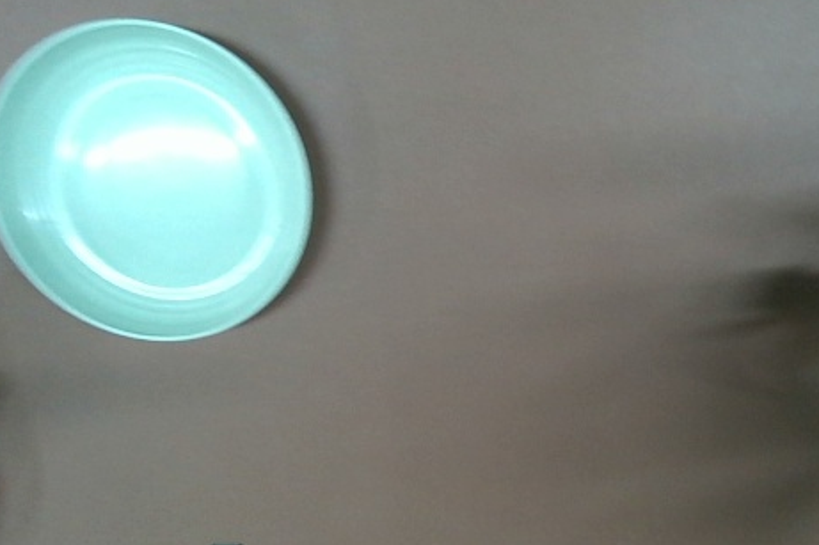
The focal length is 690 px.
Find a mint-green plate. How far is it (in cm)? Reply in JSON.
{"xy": [146, 174], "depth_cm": 44.5}
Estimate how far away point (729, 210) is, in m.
0.483
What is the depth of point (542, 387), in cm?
50.9
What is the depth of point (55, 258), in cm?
44.7
